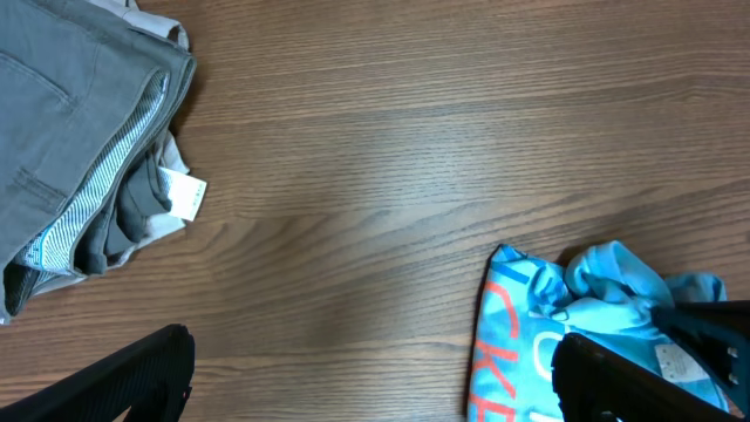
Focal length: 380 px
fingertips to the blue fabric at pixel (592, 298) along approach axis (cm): 17.5
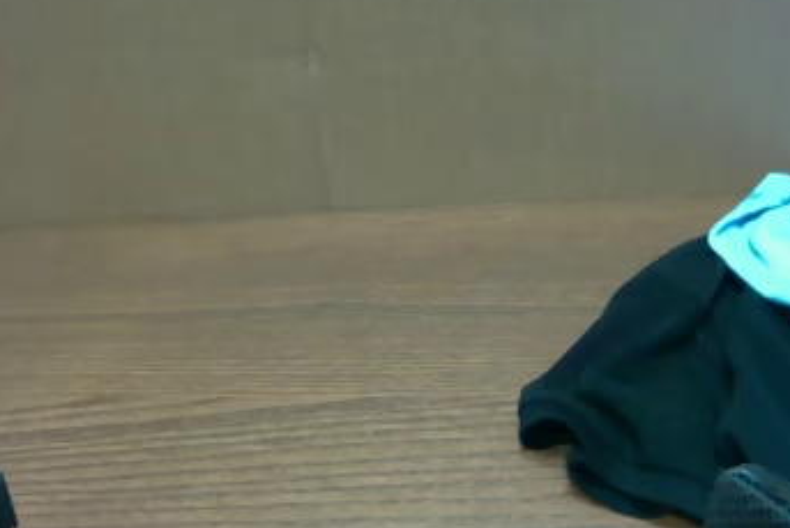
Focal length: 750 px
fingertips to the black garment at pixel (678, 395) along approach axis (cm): 22.1
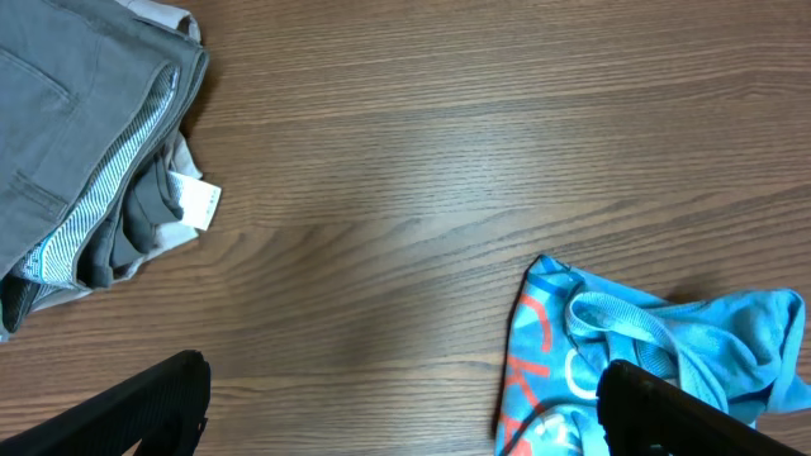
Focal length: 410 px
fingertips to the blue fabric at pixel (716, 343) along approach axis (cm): 14.9
